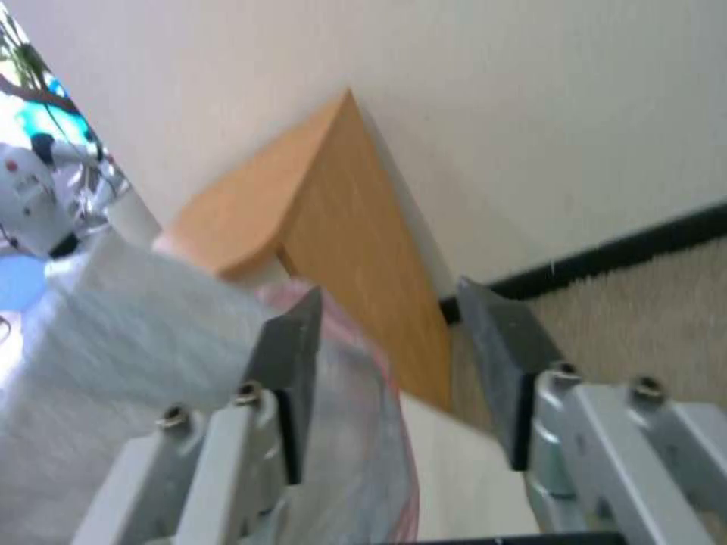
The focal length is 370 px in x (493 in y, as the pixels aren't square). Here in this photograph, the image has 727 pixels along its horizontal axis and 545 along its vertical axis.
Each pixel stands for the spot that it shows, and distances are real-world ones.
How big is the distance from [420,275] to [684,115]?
1.431 feet

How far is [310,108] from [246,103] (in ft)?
0.386

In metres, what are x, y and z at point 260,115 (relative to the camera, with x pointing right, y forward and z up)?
(-0.189, 0.666, 0.212)

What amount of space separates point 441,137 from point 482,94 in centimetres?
8.2

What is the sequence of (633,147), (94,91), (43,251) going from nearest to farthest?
(633,147)
(94,91)
(43,251)

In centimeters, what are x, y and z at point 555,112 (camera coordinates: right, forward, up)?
(29.6, 58.1, 18.9)

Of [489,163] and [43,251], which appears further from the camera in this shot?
[43,251]

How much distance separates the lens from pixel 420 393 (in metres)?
0.588

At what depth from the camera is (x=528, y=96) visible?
1.892 feet

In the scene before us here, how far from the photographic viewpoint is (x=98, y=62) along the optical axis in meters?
0.671

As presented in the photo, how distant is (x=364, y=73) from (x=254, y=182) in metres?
0.223

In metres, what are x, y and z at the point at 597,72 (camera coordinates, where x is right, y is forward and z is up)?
(0.338, 0.543, 0.221)

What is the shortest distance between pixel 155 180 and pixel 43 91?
2.023 ft

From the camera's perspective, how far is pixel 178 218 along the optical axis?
69.6 cm

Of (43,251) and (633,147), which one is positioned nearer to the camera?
(633,147)

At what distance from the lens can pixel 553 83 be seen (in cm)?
56.0

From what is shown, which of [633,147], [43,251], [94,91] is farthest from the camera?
[43,251]

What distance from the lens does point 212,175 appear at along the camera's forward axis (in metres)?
0.748

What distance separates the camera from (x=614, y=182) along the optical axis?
620mm

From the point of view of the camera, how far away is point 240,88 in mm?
648

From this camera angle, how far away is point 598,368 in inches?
24.14

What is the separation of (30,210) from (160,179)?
1.259 m

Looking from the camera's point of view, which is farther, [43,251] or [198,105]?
[43,251]
